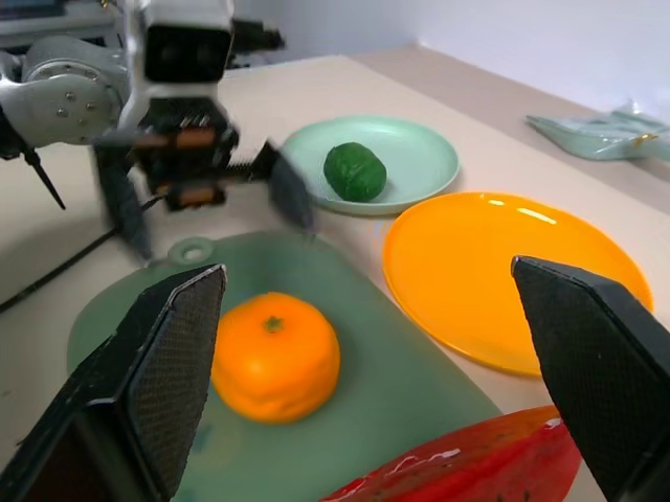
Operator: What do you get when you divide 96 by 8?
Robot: It's 12
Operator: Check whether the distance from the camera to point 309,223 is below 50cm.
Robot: yes
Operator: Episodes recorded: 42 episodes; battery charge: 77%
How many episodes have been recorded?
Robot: 42 episodes have been recorded.
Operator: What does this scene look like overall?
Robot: A light tabletop holds a cutting board and some dishes, with colourful produce-like items laid out on them. Another robot arm with its own gripper reaches in from the left, looking blurred. A clear plastic packet lies farther back on the right.
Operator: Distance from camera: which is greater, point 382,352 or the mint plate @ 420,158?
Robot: the mint plate @ 420,158
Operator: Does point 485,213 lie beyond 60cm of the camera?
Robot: no
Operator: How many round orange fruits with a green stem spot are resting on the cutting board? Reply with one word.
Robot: One
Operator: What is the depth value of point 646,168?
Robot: approximately 48.9cm
